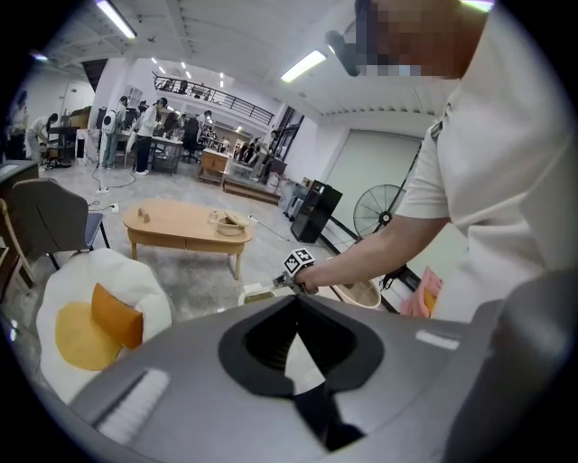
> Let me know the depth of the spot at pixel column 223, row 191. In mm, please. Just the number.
2932
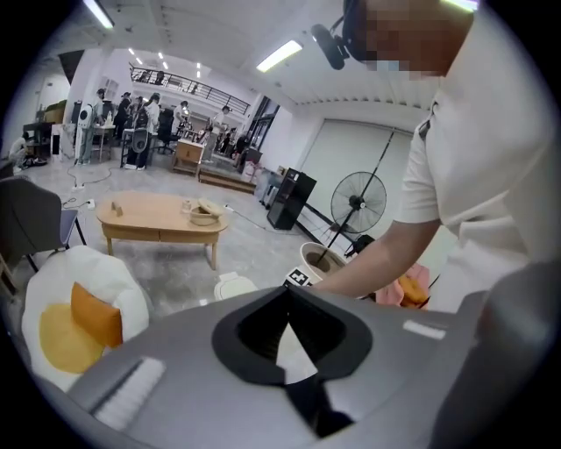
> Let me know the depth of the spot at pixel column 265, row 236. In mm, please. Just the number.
1974
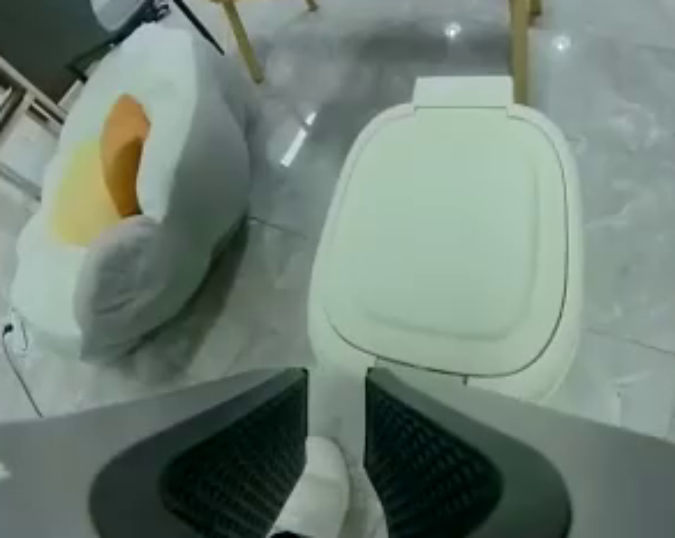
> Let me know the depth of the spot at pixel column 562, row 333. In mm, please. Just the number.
220
